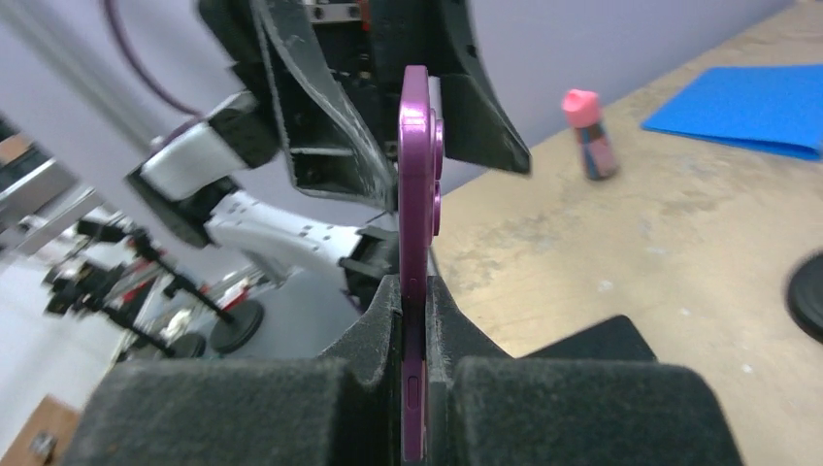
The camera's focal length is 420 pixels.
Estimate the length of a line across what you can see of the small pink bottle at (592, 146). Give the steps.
True size: about 13.1 cm
Edges: (576, 89), (602, 179)
Apparent size = sqrt((602 - 576)^2 + (179 - 89)^2) = 94 px
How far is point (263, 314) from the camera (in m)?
0.771
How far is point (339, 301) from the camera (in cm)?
69.1
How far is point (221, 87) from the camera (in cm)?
65.4
